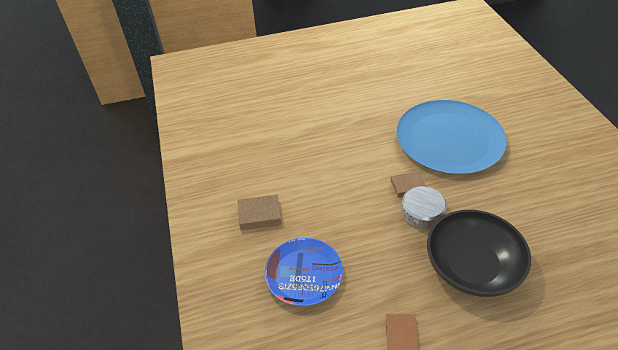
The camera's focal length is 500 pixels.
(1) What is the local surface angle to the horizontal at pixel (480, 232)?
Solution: 31°.
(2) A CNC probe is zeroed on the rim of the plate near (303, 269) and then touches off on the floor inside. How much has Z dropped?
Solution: 1.3 centimetres.
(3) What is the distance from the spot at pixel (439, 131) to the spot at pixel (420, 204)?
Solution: 25.1 centimetres.
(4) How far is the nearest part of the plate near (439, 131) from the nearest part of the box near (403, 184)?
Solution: 1.8 centimetres.
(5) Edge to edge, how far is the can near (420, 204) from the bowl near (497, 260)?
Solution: 1.1 centimetres.
